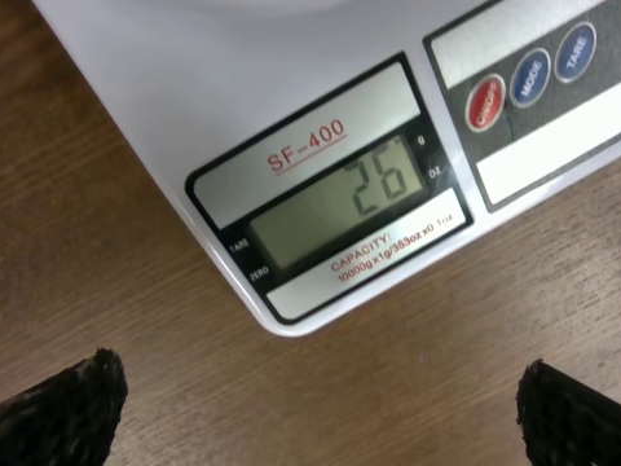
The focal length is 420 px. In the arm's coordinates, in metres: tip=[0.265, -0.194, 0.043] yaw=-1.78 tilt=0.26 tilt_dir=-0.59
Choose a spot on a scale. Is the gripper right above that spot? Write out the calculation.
Scale: pixel (349, 128)
Going straight down, the gripper lands at: (314, 316)
Offset right in the image ~ 0.010 m
Offset up in the image ~ 0.056 m
Image right, in the arm's axes = (cos(yaw), sin(yaw)) = (cos(-1.78), sin(-1.78)) = (-0.208, -0.978)
Image up, in the arm's axes = (-sin(yaw), cos(yaw)) = (0.978, -0.208)
Move = offset right * image right + offset up * image up = 0.010 * (-0.208, -0.978) + 0.056 * (0.978, -0.208) = (0.053, -0.021) m
New position = tip + move = (0.265, -0.194) + (0.053, -0.021) = (0.318, -0.215) m
Length of the move = sqrt(0.053**2 + (-0.021)**2) = 0.057 m
Lined up (within 0.02 m)? 0.057 >= 0.02, so no
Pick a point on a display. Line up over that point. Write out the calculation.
Display: pixel (375, 181)
Going straight down, the gripper lands at: (314, 316)
Offset right in the image ~ 0.018 m
Offset up in the image ~ 0.042 m
Image right, in the arm's axes = (cos(yaw), sin(yaw)) = (cos(-1.78), sin(-1.78)) = (-0.208, -0.978)
Image up, in the arm's axes = (-sin(yaw), cos(yaw)) = (0.978, -0.208)
Move = offset right * image right + offset up * image up = 0.018 * (-0.208, -0.978) + 0.042 * (0.978, -0.208) = (0.037, -0.026) m
New position = tip + move = (0.265, -0.194) + (0.037, -0.026) = (0.302, -0.220) m
Length of the move = sqrt(0.037**2 + (-0.026)**2) = 0.045 m
Lined up before moving (within 0.02 m)? 0.045 >= 0.02, so no
